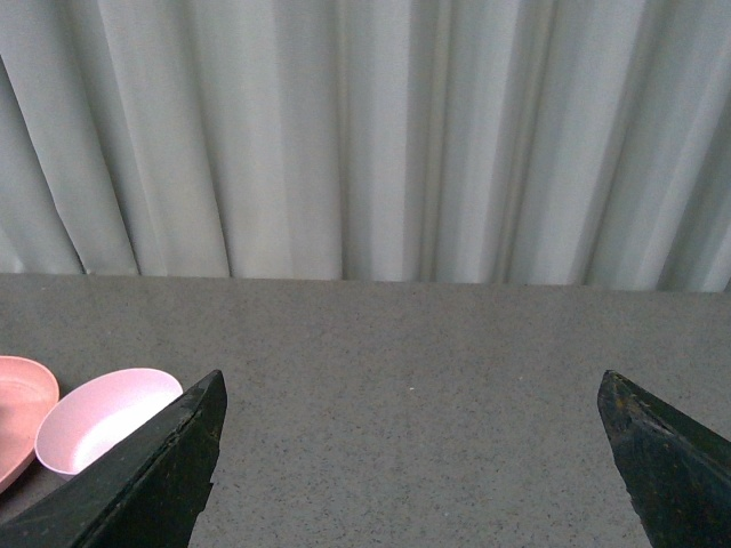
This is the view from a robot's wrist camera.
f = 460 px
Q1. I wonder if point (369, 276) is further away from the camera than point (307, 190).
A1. Yep

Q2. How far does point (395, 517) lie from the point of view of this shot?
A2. 373 mm

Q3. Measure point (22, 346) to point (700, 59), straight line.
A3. 910 mm

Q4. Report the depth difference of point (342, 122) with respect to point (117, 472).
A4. 542 mm

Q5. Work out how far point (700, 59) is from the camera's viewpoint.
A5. 546 mm

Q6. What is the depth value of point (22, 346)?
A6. 569 mm

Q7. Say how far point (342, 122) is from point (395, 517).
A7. 475 mm

